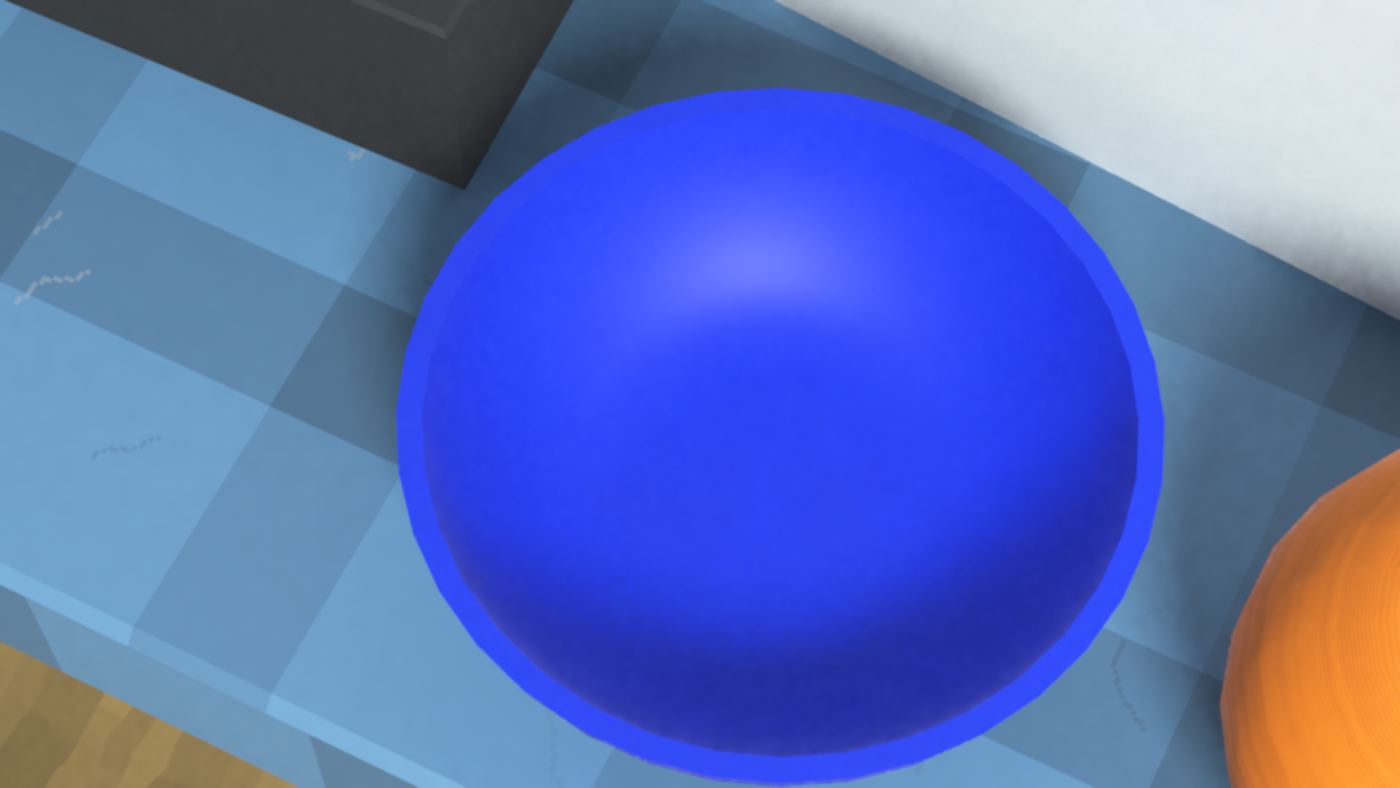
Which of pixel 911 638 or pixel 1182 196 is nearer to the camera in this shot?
pixel 911 638

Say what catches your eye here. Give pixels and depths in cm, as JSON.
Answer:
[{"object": "bowl", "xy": [780, 436], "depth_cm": 38.2}]

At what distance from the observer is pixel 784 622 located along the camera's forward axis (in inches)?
14.62

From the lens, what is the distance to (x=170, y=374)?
0.390m

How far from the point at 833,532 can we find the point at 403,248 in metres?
0.069

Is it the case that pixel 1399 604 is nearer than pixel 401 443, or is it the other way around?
pixel 1399 604

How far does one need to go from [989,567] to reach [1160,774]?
0.032 m

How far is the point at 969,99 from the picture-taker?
409 millimetres

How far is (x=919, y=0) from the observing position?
1.298 ft

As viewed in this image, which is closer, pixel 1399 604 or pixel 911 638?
pixel 1399 604

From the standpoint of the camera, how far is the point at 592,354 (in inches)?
15.11

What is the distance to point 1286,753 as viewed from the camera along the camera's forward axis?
324 mm

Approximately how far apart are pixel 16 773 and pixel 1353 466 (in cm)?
84.9

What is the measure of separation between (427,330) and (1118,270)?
0.308ft

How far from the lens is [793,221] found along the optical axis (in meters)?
0.386

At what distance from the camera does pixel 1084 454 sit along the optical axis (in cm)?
36.9

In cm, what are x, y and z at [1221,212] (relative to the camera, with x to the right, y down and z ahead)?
(6.8, -2.4, 39.7)

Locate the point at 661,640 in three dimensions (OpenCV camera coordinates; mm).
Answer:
(-5, 30, 370)
